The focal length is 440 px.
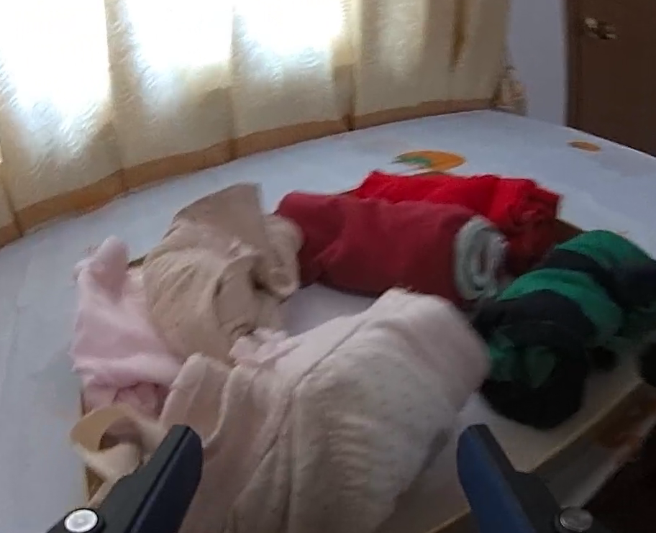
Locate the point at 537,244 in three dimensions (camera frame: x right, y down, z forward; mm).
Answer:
(116, -14, 224)

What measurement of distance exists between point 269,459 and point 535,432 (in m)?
0.11

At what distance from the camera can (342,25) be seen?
50.3cm

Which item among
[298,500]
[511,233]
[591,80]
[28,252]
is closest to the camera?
[298,500]

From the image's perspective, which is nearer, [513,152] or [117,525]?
[117,525]

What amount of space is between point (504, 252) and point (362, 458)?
0.15 metres

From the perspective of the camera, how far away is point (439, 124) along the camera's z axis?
0.59 m

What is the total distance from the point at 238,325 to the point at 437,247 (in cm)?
10.1

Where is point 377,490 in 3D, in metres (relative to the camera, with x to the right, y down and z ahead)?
(0.013, 0.056, 0.101)

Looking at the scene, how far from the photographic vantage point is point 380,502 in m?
0.10

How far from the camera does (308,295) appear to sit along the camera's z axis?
242mm

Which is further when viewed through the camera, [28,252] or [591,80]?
[591,80]

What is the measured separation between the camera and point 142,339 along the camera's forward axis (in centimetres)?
17.0

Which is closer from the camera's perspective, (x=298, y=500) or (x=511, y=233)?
(x=298, y=500)

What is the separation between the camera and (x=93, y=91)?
39.9 centimetres

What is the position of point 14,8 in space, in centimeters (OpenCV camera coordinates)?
(-31.1, -27.4, 30.3)

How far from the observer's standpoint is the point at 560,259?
6.97 inches

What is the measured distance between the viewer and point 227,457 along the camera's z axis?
4.07 inches

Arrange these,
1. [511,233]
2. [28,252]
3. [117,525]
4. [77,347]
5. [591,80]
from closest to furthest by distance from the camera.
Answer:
[117,525]
[77,347]
[511,233]
[28,252]
[591,80]

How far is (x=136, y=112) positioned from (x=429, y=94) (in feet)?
1.32

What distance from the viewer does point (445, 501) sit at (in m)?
0.13

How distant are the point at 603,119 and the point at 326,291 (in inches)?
38.88

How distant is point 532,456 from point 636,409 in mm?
53
